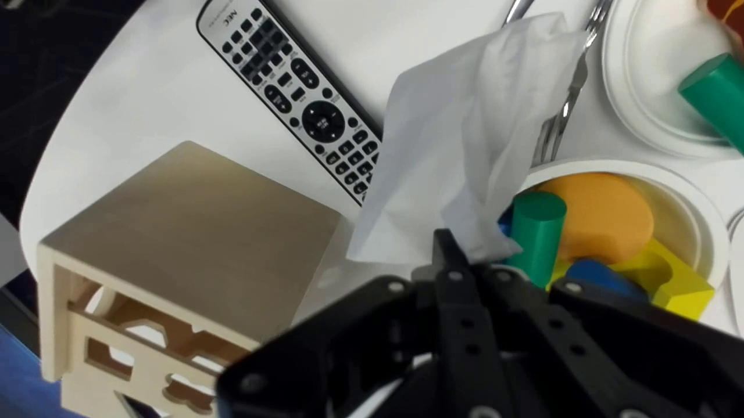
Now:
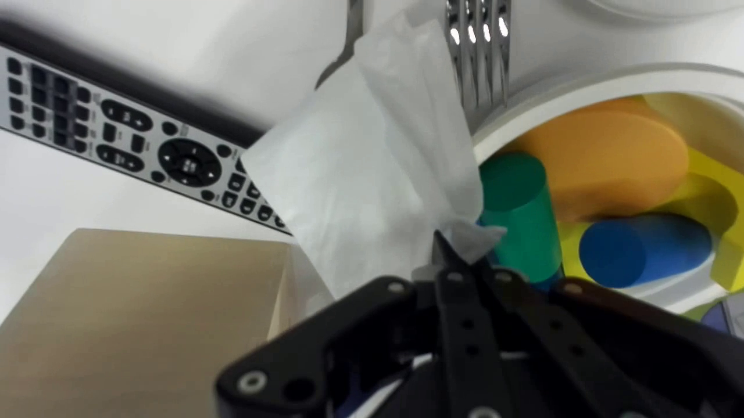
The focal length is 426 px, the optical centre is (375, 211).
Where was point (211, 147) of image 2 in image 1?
[345, 117]
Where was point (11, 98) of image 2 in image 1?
[236, 32]
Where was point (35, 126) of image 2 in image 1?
[236, 55]
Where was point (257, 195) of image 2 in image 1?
[355, 162]
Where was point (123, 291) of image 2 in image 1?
[217, 197]
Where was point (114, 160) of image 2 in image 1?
[273, 99]
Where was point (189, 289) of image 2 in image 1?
[265, 216]
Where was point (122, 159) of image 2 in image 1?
[280, 100]
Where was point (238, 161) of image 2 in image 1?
[358, 133]
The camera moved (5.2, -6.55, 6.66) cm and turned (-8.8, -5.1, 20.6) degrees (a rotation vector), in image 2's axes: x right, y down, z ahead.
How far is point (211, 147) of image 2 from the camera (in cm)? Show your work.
Match in image 1: (345, 117)
Lens distortion: small
With the camera's turn undone = (345, 117) rotated by (8.8, 5.1, -20.6) degrees = (337, 58)
Disparity in x = 337 − 211 = 126 px
Pixels from centre = 337 − 375 = -38 px
Depth = (focal length × move right − pixels from centre × move ahead) ÷ disparity = (426 × 5.2 − (-38) × 6.66) ÷ 126 = (2215.2 − (-253.08)) ÷ 126 = 2468.28 ÷ 126 = 19.6 cm
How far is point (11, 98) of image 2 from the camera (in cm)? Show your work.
Match in image 1: (236, 32)
Lens distortion: small
With the camera's turn undone = (236, 32) rotated by (8.8, 5.1, -20.6) degrees = (201, 16)
Disparity in x = 201 − 11 = 190 px
Pixels from centre = 201 − 375 = -174 px
Depth = (focal length × move right − pixels from centre × move ahead) ÷ disparity = (426 × 5.2 − (-174) × 6.66) ÷ 190 = (2215.2 − (-1158.84)) ÷ 190 = 3374.04 ÷ 190 = 17.8 cm
